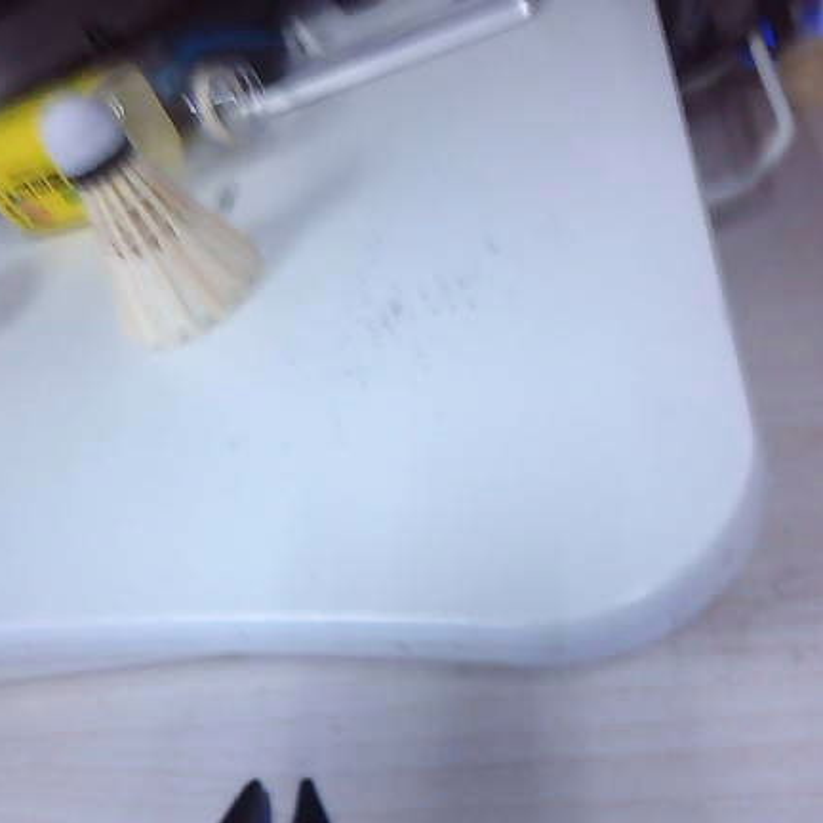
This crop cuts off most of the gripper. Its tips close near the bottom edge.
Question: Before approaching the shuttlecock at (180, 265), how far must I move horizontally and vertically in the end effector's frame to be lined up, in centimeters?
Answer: To line the gripper up with the shuttlecock at (180, 265) in its own frame, it should move 6.5 cm to the left and 2.6 cm down.

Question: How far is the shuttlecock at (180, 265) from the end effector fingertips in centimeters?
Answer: The distance from the fingertips to the shuttlecock at (180, 265) is 25.4 cm.

